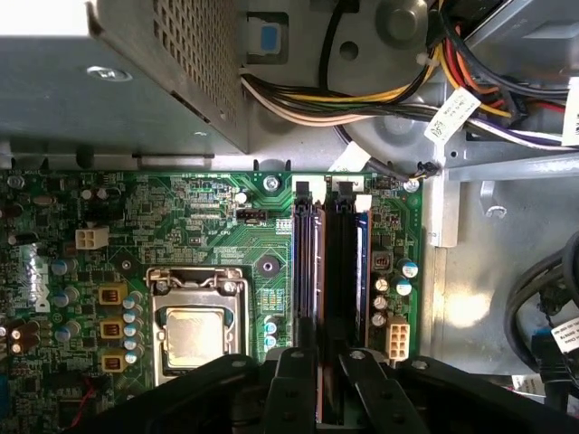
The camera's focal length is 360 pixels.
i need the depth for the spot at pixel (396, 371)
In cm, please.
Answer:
10.6 centimeters
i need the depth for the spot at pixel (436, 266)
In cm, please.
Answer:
20.2 centimeters
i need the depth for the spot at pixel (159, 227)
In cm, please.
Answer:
18.6 centimeters
